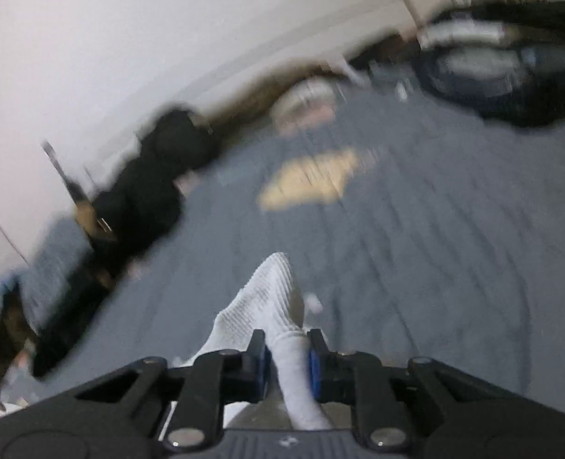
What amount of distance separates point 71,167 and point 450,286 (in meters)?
2.08

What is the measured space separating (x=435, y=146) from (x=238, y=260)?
37.4 centimetres

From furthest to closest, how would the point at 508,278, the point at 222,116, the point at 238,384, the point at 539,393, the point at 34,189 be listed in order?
the point at 34,189 → the point at 222,116 → the point at 508,278 → the point at 539,393 → the point at 238,384

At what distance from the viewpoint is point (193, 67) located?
1493 mm

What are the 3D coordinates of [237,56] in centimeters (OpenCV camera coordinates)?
(-21.4, -81.6, 147.0)

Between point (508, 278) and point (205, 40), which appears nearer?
point (508, 278)

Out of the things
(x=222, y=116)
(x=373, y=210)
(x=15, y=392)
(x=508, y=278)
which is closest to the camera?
(x=508, y=278)

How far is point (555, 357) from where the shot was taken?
0.16 meters

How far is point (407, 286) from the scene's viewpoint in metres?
0.30

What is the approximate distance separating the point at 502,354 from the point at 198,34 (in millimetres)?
1696

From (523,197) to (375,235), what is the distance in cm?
18.3

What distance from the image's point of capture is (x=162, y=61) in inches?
58.35

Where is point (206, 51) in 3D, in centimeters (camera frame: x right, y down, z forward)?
(-35.9, -85.5, 146.1)

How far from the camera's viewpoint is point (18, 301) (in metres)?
0.97

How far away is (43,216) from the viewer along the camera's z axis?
1893 millimetres

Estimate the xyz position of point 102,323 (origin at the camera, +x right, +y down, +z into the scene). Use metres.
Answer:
(-0.360, 0.183, 0.603)

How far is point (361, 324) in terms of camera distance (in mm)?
296

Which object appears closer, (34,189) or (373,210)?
(373,210)

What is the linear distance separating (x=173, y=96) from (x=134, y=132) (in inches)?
11.10

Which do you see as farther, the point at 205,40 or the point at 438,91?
the point at 205,40

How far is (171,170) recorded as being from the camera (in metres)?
1.30

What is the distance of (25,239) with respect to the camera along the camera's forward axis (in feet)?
6.45

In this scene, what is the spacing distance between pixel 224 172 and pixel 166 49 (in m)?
0.86
